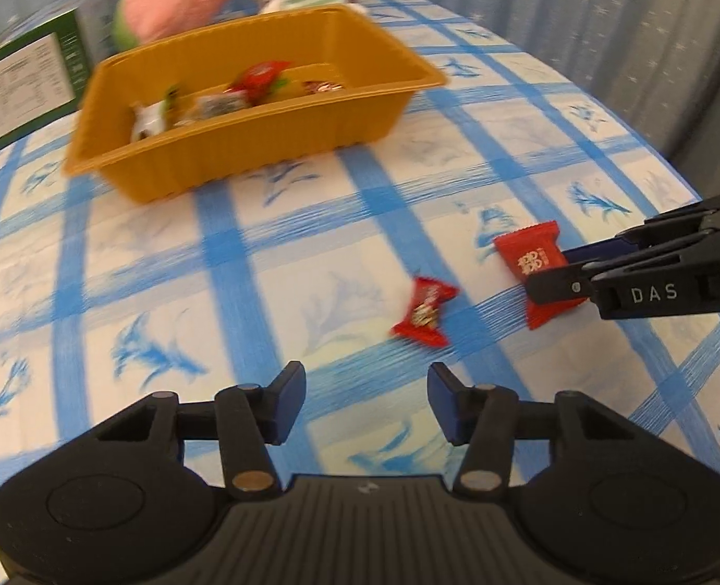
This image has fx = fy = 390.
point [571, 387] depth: 19.9 cm.
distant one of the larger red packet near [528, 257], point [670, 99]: Point [670, 99].
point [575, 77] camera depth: 80.9 cm.
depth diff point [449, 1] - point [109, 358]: 41.7 cm.
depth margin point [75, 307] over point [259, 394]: 10.5 cm.
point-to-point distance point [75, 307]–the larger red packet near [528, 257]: 29.7 cm.
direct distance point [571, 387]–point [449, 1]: 76.8 cm.
